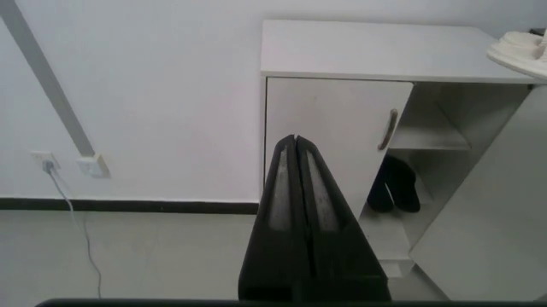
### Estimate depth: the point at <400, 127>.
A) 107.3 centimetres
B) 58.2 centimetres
B) 58.2 centimetres

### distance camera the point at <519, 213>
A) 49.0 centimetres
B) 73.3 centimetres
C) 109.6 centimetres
A) 49.0 centimetres

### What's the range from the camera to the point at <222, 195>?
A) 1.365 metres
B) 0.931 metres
B) 0.931 metres

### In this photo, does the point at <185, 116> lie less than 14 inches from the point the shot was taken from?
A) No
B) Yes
A) No

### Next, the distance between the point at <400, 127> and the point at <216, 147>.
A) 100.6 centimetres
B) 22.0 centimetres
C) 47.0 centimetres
C) 47.0 centimetres

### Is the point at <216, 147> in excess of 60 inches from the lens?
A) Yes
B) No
B) No

